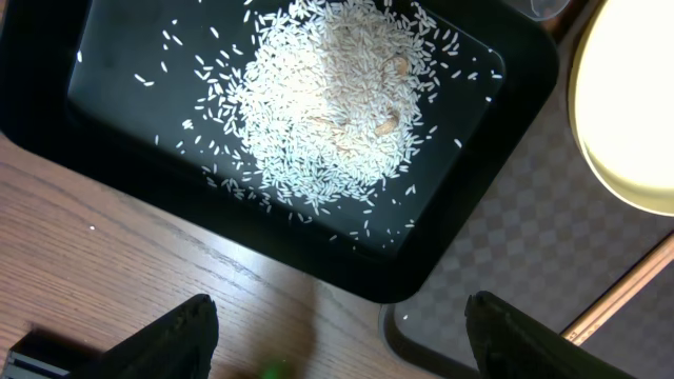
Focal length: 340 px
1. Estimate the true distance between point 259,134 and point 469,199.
About 14.4cm
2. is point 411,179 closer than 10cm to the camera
No
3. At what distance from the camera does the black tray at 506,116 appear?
About 21.7cm
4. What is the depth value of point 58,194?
About 24.0cm
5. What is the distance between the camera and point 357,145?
About 23.1cm
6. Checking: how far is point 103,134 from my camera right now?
About 22.7cm
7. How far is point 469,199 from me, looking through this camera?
About 22.0cm
